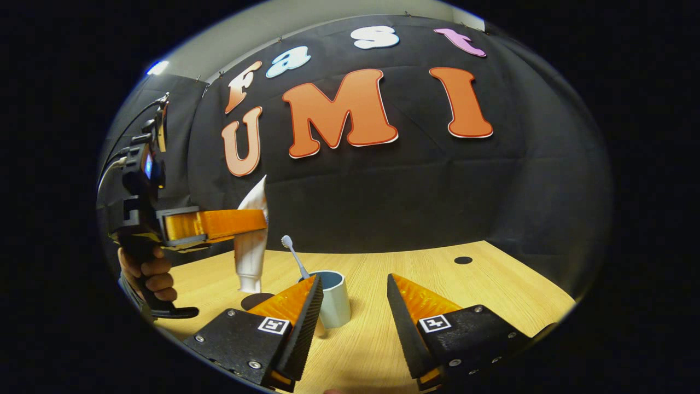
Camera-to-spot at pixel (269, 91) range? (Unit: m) approx. 0.533 metres
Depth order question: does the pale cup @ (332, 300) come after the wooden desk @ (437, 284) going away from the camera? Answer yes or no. no
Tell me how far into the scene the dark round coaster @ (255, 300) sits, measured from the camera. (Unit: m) approx. 0.284 metres
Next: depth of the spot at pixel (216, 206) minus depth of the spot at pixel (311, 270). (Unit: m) approx. 0.262 metres
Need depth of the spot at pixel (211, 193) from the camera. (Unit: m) approx. 0.702 metres
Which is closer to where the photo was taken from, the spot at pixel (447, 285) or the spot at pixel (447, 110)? the spot at pixel (447, 285)
